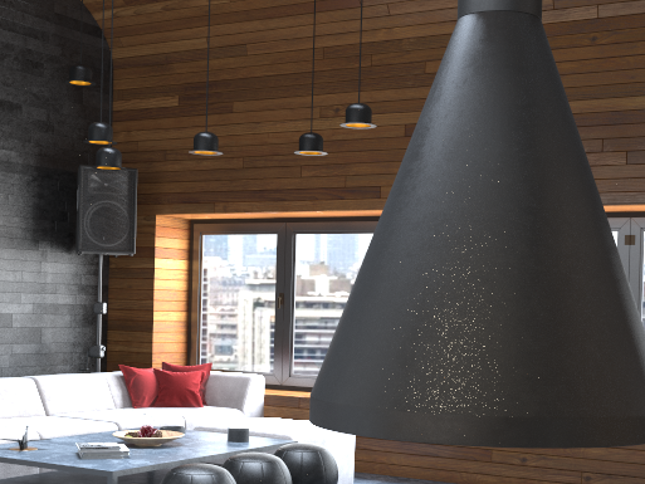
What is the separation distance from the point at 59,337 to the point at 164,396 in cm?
127

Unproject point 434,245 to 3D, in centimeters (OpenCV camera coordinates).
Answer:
(34, 1, 339)

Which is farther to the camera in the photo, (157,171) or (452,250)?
(157,171)

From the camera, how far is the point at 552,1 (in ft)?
25.0

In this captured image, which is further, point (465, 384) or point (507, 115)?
point (507, 115)

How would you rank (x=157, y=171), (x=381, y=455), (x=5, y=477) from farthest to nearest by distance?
1. (x=157, y=171)
2. (x=381, y=455)
3. (x=5, y=477)

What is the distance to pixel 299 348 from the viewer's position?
9.13m

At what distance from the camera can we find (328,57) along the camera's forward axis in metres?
8.60

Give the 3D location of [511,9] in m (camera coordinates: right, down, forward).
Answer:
(0.61, -0.75, 3.65)

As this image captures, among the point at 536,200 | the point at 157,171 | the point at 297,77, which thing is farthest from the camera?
the point at 157,171

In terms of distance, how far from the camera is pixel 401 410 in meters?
3.22

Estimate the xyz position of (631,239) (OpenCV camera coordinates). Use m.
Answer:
(2.15, -0.02, 7.72)

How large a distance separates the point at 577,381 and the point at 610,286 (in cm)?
38

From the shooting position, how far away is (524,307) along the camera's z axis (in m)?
3.25

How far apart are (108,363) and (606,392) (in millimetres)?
6918

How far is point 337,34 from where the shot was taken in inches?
337

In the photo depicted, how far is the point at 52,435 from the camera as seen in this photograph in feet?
22.2

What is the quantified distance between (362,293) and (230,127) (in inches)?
223

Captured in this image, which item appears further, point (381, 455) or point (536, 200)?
point (381, 455)

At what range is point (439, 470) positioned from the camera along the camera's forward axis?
7.88 m

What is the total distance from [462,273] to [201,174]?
6.05m

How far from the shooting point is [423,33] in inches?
322

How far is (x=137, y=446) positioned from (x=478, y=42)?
3.41 metres
